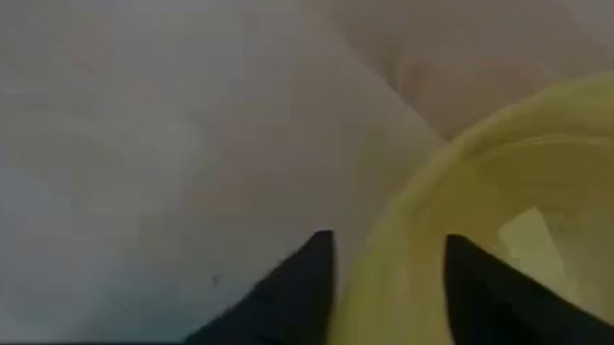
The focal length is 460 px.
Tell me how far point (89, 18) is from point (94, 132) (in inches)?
1.20

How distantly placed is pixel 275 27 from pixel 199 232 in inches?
2.44

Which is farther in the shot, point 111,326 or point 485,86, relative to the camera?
point 111,326

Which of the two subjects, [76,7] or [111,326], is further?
[111,326]

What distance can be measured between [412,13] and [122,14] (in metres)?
0.076

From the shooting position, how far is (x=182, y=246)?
0.138m

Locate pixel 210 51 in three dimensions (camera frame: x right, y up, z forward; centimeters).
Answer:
(-2.5, 3.2, 12.3)

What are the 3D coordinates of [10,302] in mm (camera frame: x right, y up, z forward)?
(-94, -41, 151)

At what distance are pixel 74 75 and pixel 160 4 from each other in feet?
0.103

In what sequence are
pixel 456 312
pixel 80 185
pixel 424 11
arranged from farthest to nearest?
pixel 80 185, pixel 424 11, pixel 456 312

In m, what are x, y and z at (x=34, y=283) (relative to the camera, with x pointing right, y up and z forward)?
(-0.085, -0.035, 0.148)

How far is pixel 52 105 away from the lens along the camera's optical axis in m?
0.133

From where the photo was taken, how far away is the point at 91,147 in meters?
0.134

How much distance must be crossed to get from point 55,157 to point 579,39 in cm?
14.6

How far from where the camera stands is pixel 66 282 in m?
0.146

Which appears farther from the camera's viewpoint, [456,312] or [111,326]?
[111,326]

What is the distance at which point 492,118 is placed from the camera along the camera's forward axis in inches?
4.49

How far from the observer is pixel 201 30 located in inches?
4.79

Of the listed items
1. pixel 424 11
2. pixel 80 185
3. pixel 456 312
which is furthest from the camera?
pixel 80 185

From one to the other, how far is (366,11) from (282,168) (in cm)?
4.7

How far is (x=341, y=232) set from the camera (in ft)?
0.422

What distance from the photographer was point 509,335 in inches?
2.63

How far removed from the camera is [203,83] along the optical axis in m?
0.125
